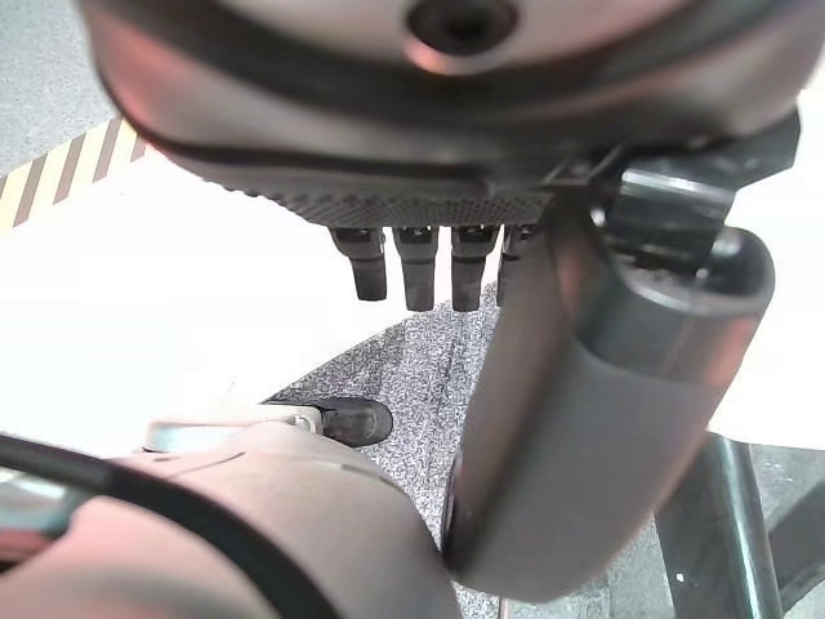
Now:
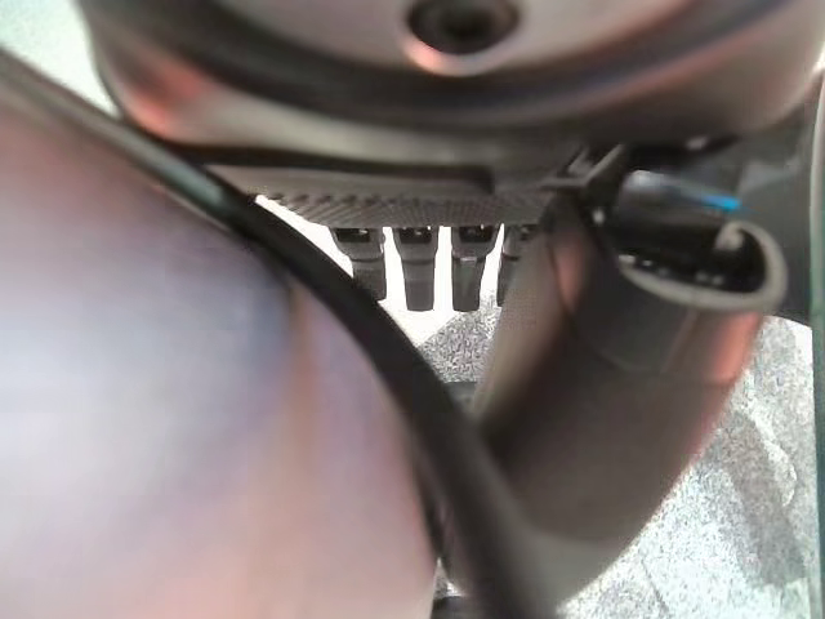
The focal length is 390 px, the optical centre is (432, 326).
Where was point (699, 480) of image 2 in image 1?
hidden
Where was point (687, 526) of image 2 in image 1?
hidden
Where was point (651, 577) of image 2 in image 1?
hidden
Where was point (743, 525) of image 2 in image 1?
hidden
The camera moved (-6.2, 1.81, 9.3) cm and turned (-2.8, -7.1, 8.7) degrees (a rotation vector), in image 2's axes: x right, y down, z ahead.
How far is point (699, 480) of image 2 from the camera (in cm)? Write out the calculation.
Same point in image 1: hidden, so can't triangulate
Estimated depth ≈ 50.2 cm
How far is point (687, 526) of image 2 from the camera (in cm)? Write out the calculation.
Same point in image 1: hidden, so can't triangulate
Estimated depth ≈ 49.3 cm
